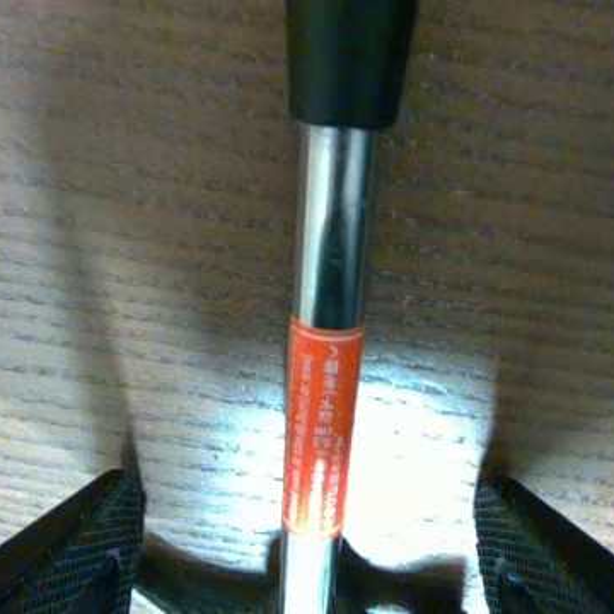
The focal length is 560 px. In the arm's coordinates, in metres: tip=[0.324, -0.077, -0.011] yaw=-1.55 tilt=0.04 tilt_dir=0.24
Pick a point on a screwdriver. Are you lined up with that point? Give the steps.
Screwdriver: at (350, 34)
Where the gripper would land: (309, 503)
Offset right in the picture ≈ 0.004 m
Offset up in the picture ≈ 0.073 m
Picture right, in the arm's axes = (cos(yaw), sin(yaw)) = (cos(-1.55), sin(-1.55)) = (0.021, -1.000)
Picture up, in the arm's axes = (-sin(yaw), cos(yaw)) = (1.000, 0.021)
Move = offset right × picture right + offset up × picture up = 0.004 × (0.021, -1.000) + 0.073 × (1.000, 0.021) = (0.073, -0.002) m
New position = tip + move = (0.324, -0.077) + (0.073, -0.002) = (0.397, -0.079) m
Length of the move = √(0.073² + (-0.002)²) = 0.073 m
Lined up (within 0.02 m)? 0.073 ≥ 0.02, so no
